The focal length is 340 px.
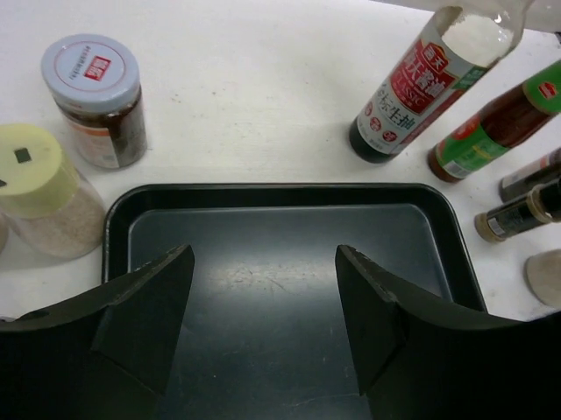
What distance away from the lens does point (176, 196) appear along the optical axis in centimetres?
30.1

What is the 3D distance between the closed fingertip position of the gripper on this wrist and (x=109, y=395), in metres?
0.082

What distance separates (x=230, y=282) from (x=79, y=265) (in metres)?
0.123

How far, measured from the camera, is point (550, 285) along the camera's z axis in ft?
1.201

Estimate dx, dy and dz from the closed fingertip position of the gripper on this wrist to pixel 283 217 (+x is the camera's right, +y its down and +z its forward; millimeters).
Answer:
(14, -14, 187)

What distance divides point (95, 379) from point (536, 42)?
0.797m

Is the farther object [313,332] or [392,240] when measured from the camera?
[392,240]

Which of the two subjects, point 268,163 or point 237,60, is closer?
point 268,163

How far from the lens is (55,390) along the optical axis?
63mm

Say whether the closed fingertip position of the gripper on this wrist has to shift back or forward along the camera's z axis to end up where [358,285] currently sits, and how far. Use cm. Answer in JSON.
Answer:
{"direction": "back", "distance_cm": 4.2}

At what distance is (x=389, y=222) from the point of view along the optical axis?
36.7 centimetres

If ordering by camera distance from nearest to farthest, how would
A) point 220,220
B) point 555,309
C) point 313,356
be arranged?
point 313,356 < point 220,220 < point 555,309

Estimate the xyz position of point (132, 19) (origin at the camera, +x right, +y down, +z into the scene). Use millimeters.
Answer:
(-159, -220, 380)

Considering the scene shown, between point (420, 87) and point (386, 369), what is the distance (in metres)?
0.270

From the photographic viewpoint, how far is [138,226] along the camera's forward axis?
297 mm

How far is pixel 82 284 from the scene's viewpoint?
0.268 m

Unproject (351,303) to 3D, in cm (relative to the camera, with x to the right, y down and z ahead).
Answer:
(2.7, 3.1, 11.8)

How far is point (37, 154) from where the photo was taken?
0.191 metres

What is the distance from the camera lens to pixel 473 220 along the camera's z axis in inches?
15.80

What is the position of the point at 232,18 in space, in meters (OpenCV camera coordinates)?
(-0.051, -0.244, 0.421)

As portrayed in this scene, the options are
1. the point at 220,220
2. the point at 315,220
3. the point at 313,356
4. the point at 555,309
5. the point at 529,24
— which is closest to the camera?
the point at 313,356

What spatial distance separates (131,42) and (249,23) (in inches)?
5.74

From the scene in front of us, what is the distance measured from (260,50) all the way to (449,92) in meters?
0.230

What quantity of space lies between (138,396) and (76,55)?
9.23 inches

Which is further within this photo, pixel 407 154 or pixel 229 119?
pixel 407 154

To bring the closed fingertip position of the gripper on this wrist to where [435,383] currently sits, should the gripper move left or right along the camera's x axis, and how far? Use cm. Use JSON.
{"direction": "right", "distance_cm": 3.3}

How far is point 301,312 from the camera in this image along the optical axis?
1.002ft
